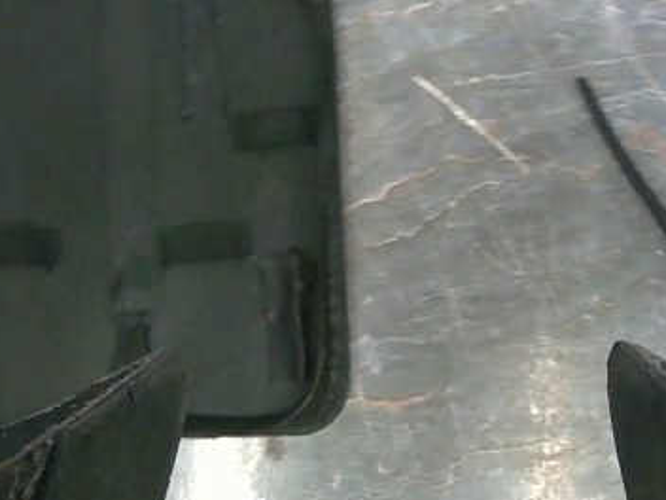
[request] Quick one: lateral offset from the jaws to the black pouch at (105, 137)?
a: left: 13 cm
b: right: 13 cm
[reply] a
[request] What's the along-axis gap between the gripper tips and the black pouch at (105, 137)?
a: 9 cm
b: 12 cm
c: 6 cm
d: 18 cm
[reply] d
